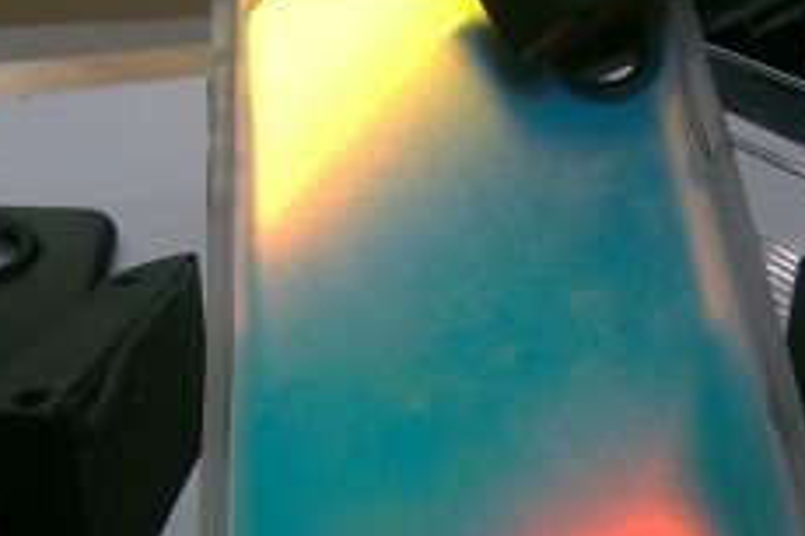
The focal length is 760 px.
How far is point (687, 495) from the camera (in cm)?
8.5
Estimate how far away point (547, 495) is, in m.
0.086
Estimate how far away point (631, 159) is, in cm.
10.0
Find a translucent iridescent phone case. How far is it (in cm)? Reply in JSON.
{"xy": [512, 527], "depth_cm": 8.5}
